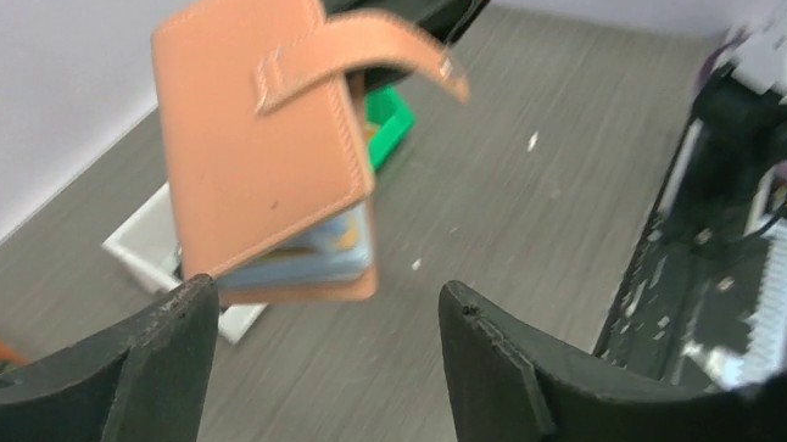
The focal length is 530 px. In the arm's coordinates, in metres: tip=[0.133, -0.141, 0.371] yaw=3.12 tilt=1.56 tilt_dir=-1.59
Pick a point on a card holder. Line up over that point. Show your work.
Card holder: pixel (254, 57)
Going straight down, the gripper lands: below the picture
Gap right in the picture ≈ -0.018 m
Gap up in the picture ≈ 0.072 m
Picture right, in the arm's axes = (cos(yaw), sin(yaw)) = (cos(3.12), sin(3.12)) = (-1.000, 0.022)
Picture up, in the arm's axes = (-sin(yaw), cos(yaw)) = (-0.022, -1.000)
Move = gap right × picture right + gap up × picture up = -0.018 × (-1.000, 0.022) + 0.072 × (-0.022, -1.000) = (0.016, -0.072) m
Goal = tip + move = (0.133, -0.141) + (0.016, -0.072) = (0.149, -0.213) m
Distance to move = √(0.016² + (-0.072)²) = 0.074 m
Lined up already (within 0.02 m)? 0.074 ≥ 0.02, so no
